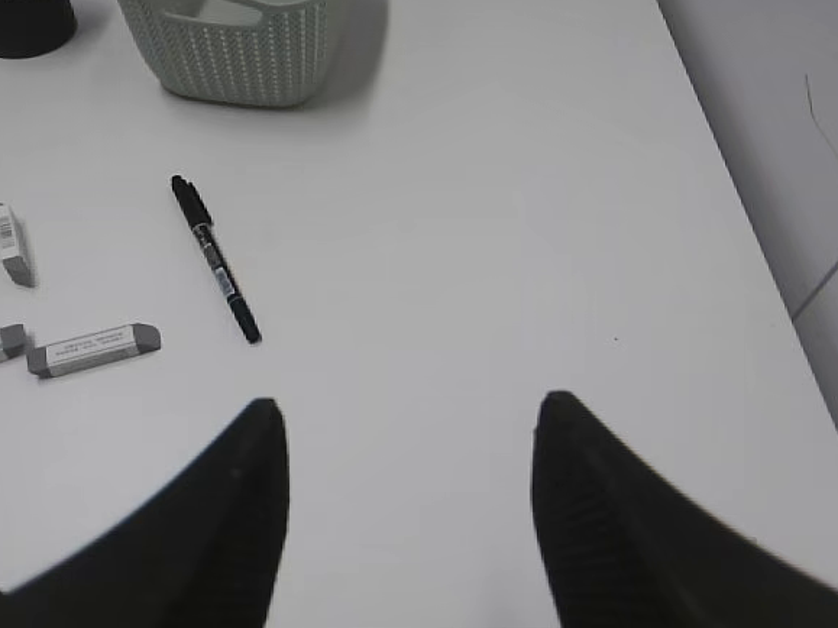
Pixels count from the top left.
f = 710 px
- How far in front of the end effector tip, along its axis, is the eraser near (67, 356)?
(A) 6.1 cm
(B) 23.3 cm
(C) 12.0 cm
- B
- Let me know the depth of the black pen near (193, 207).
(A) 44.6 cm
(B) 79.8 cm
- A
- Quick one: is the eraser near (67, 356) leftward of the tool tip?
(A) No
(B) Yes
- B
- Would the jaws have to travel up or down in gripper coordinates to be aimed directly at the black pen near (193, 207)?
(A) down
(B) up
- A
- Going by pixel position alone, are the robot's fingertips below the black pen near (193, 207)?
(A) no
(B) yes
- B
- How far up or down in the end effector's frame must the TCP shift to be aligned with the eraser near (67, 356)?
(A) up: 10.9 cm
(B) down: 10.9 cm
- B
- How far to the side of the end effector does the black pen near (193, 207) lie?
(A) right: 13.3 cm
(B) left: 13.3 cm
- B
